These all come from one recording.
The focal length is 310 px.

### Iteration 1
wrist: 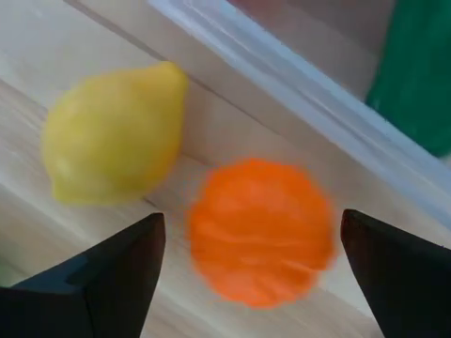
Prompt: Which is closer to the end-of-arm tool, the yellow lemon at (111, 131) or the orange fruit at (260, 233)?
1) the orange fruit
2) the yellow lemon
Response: 1


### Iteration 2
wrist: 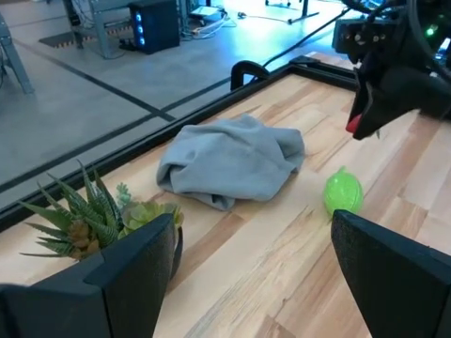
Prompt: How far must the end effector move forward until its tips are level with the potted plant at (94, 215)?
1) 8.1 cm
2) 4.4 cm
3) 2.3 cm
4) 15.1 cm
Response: 4

